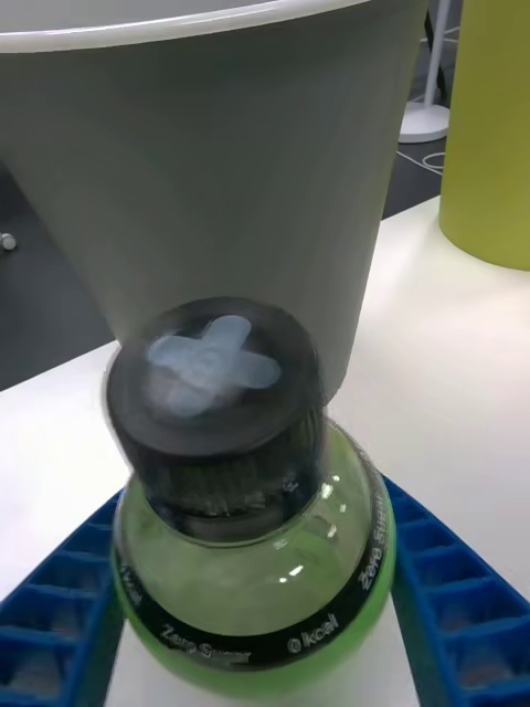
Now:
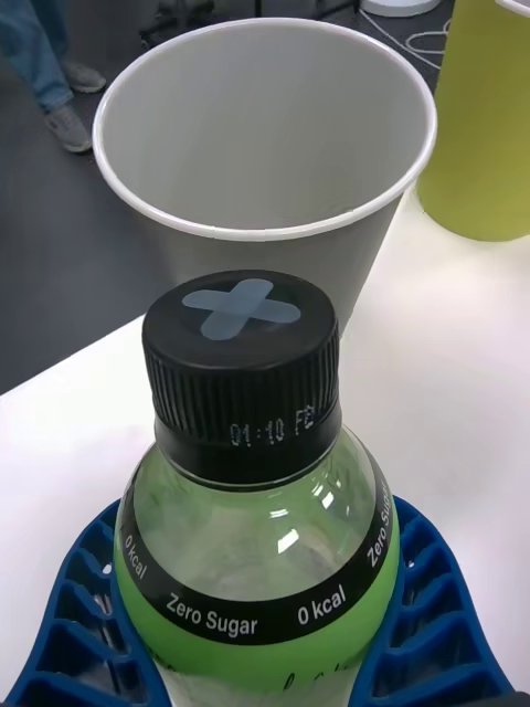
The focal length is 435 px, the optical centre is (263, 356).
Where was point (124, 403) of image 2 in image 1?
[20, 467]
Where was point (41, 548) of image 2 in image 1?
out of view
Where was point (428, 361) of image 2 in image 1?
[471, 415]
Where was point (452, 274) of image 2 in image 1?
[493, 306]
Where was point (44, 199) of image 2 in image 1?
[68, 295]
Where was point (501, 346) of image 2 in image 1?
out of view
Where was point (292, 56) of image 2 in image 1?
out of view
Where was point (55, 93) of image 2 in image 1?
hidden
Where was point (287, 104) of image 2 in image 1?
hidden
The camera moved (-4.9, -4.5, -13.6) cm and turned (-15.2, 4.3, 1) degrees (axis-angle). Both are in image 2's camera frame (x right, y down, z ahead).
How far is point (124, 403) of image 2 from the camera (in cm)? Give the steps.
In image 1: (20, 467)
Lens distortion: small
Corrected for the turn = (20, 467) rotated by (15.2, -4.3, -1) degrees = (-15, 356)
Disparity in x = -15 − 124 = -139 px
Pixels from centre = -15 − 263 = -278 px
Depth = (focal length × move right − pixels from centre × move ahead) / disparity = (435 × (-4.9) − (-278) × (-13.6)) / (-139) = (-2131.5 − 3780.8) / (-139) = -5912.3 / (-139) = 42.5 cm
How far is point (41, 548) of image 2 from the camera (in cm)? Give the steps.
In image 1: out of view, so can't triangulate
Depth by eye ≈ 36.6 cm
